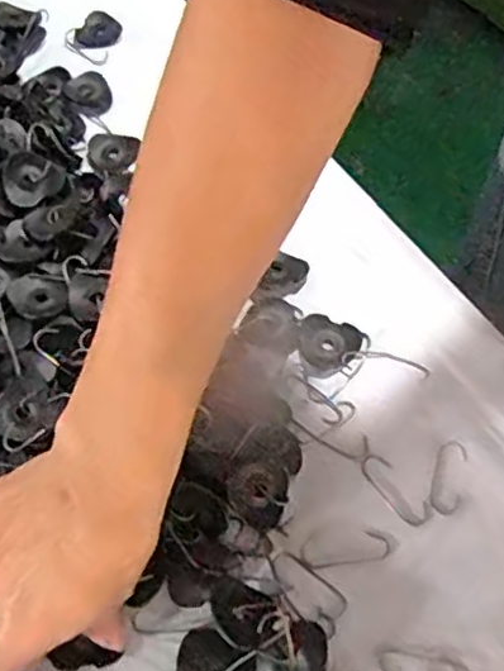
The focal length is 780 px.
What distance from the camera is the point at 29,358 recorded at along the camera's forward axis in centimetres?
41.8

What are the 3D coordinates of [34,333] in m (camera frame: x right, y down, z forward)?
(-0.119, -0.001, 0.426)

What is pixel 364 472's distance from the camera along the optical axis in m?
0.417

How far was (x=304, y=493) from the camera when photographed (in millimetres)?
414

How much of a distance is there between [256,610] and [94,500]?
12.0 cm

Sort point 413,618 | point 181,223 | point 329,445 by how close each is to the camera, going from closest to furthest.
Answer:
point 181,223 → point 413,618 → point 329,445

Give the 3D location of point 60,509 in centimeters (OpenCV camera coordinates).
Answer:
(-7.4, 6.7, 30.1)

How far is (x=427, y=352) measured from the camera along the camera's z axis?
1.476ft

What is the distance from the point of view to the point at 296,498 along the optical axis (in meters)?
0.412

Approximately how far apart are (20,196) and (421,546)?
0.307 metres

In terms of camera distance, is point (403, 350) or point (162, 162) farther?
point (403, 350)

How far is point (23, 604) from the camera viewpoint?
11.90 inches

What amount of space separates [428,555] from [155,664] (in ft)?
0.477

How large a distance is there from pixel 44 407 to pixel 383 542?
18.7 cm

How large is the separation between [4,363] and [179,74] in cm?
20.5

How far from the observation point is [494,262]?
1.871 feet

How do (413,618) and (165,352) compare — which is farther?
(413,618)

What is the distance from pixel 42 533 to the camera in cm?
30.2

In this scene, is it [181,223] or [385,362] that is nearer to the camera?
[181,223]

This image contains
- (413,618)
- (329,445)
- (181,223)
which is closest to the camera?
(181,223)

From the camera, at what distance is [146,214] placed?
0.288 meters

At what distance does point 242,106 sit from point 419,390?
22.3 cm

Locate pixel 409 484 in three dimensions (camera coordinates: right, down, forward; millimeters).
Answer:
(84, 79, 414)
